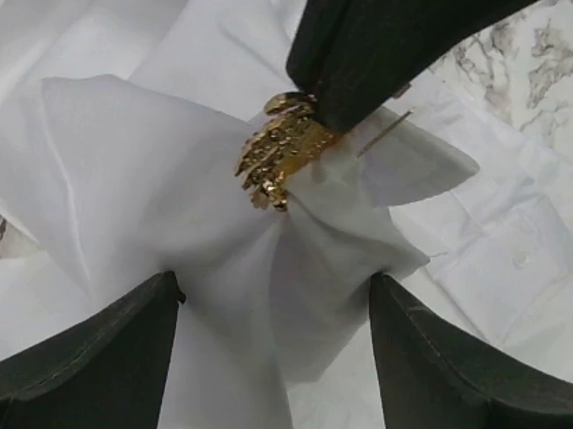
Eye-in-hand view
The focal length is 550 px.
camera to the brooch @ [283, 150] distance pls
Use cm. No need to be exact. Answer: 10
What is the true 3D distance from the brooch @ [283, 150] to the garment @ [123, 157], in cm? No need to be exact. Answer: 7
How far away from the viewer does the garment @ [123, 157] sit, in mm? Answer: 153
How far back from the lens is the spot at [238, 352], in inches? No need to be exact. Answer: 6
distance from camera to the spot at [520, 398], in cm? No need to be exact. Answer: 7
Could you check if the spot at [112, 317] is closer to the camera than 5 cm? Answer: No.
